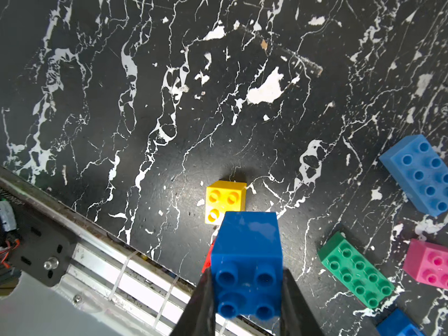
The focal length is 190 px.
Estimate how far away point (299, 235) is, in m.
0.199
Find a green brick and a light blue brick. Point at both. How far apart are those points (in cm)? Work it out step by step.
Green brick: pixel (354, 273), depth ≈ 17.8 cm
Light blue brick: pixel (422, 174), depth ≈ 16.0 cm
Gap across the image ≈ 10.1 cm
Depth gap = 17.8 - 16.0 = 1.8 cm
Distance = √(gap across the image² + depth gap²) = √(10.1² + 1.8²) = 10.3 cm
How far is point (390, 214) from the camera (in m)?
0.188
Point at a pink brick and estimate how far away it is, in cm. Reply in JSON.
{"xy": [431, 265], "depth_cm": 17.0}
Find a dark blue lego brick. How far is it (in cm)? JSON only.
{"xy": [247, 262], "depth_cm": 8.0}
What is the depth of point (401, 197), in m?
0.186
